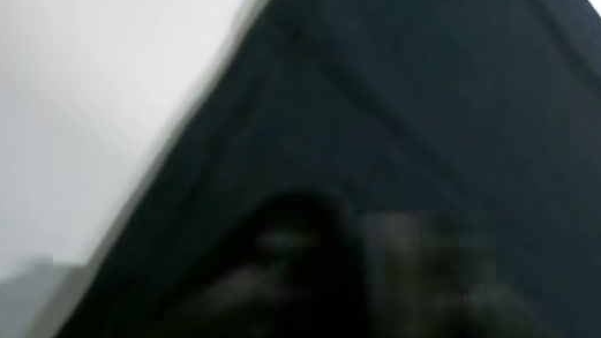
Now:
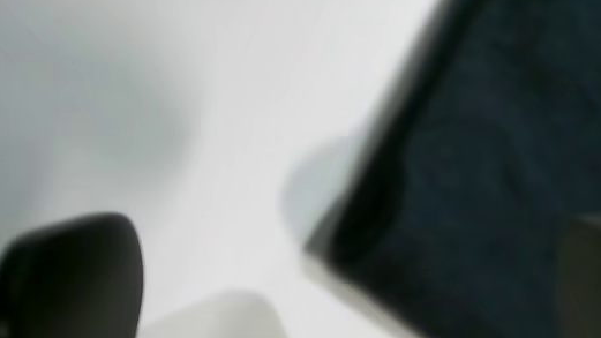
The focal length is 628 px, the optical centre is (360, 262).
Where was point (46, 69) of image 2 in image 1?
out of view
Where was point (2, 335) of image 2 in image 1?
on the gripper
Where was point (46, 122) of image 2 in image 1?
out of view
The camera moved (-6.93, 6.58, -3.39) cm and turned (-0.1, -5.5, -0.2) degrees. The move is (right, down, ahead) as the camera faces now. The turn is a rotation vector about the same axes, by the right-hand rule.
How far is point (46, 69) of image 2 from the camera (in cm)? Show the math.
Same point in image 1: out of view, so can't triangulate
Depth ~ 15.5 cm
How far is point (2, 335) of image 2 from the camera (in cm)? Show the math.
Same point in image 1: it moves with the camera, so can't triangulate
Depth ~ 7.0 cm
